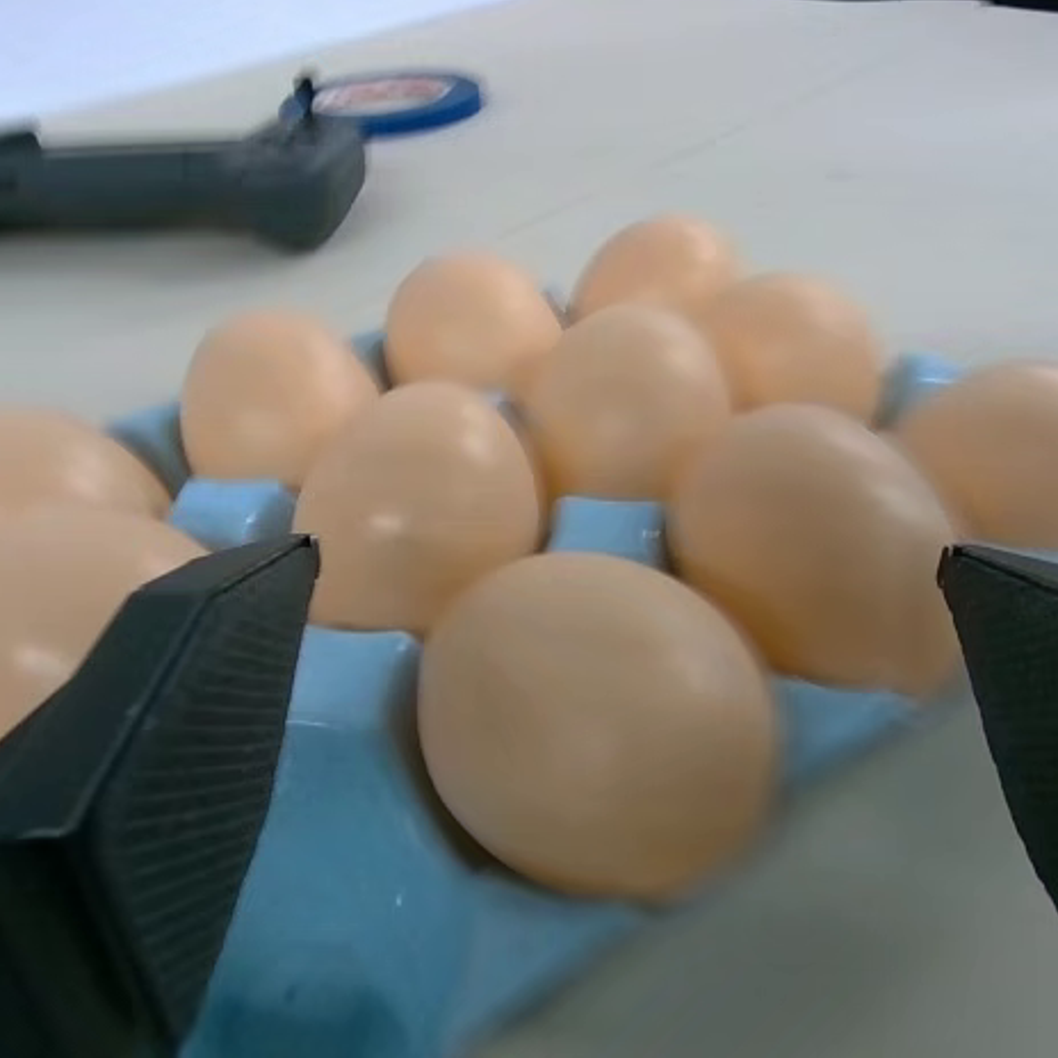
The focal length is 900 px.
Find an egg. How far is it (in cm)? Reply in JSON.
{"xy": [598, 721], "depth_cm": 10.5}
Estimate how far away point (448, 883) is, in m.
0.107
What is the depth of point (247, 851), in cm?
7.7
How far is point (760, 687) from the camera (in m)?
0.113
